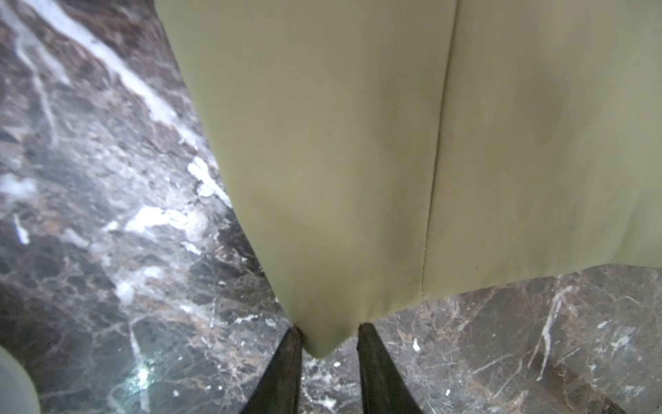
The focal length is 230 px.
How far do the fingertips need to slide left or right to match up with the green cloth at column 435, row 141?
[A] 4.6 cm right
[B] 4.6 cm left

A

